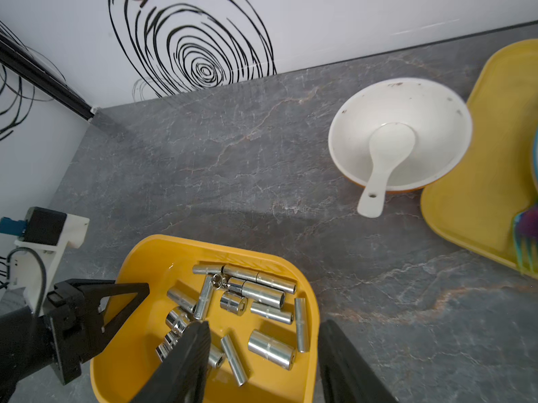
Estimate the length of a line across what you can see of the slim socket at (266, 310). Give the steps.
Real size ≈ 4.7 cm
Opposite edges: (250, 306), (293, 319)
Size in pixels = √((293 − 250)² + (319 − 306)²) = 45 px
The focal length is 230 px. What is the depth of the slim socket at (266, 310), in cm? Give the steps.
Distance from the camera = focal length × real size ÷ size in pixels = 230 × 4.7 ÷ 45 = 24.0 cm
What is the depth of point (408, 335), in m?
0.20
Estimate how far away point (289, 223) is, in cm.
28.6
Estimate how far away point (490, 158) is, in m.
0.22
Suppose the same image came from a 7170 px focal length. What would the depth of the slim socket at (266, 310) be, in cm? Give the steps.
Distance from the camera = focal length × real size ÷ size in pixels = 7170 × 4.7 ÷ 45 = 748.9 cm
